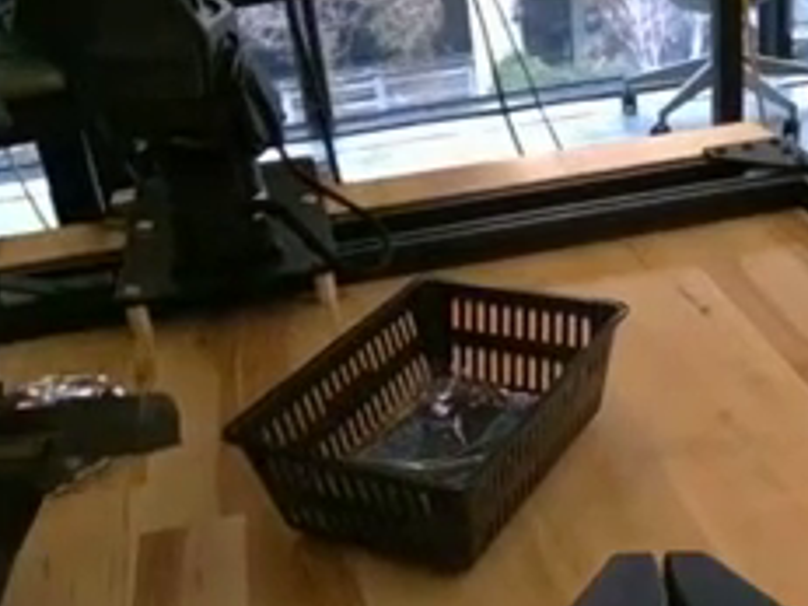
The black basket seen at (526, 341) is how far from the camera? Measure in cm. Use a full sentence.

Looking through the camera, the black basket seen at (526, 341) is about 53.8 centimeters away.

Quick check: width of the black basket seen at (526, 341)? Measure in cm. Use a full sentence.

From the image, the width of the black basket seen at (526, 341) is estimated at 16.8 centimeters.

